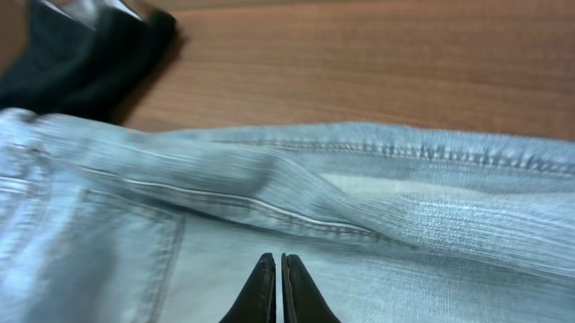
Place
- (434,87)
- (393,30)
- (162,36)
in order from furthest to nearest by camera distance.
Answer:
1. (162,36)
2. (393,30)
3. (434,87)

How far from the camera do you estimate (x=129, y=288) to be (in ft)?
0.643

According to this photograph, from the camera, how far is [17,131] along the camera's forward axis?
219 mm

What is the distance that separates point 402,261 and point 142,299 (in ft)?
0.540

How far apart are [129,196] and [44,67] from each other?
21.2cm

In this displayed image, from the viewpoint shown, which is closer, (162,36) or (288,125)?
(288,125)

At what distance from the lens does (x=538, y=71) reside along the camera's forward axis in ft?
0.613

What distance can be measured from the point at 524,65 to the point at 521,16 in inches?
1.92

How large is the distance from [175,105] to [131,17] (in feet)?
0.438

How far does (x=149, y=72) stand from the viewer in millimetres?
361

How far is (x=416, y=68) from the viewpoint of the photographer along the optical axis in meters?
0.222

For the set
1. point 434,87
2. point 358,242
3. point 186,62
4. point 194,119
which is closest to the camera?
point 358,242

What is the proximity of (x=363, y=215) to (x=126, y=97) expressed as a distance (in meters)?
0.322

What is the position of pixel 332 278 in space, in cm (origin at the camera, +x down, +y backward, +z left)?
(6.6, -16.2, -2.7)

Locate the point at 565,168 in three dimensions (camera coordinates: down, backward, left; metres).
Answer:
(0.004, -0.153, -0.149)

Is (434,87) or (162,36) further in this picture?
(162,36)

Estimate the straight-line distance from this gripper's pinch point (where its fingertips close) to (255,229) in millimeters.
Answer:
97

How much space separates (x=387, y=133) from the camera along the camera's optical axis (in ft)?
0.656

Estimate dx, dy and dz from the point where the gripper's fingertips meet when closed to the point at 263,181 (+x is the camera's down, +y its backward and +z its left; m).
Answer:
(-0.022, -0.078, 0.012)

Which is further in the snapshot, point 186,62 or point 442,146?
point 186,62

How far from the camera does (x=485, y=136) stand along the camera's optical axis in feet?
0.576

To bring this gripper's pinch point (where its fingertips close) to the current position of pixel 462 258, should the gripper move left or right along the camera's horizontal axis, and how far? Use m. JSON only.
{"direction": "right", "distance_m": 0.088}

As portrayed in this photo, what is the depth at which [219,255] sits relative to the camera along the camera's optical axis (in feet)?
0.623

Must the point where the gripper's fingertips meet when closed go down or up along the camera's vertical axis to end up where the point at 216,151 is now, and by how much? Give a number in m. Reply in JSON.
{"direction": "up", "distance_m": 0.041}

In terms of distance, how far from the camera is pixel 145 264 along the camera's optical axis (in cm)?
20.2

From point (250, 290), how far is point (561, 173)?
0.586 feet

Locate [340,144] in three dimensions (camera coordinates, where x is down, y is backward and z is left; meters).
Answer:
(-0.011, -0.209, -0.040)
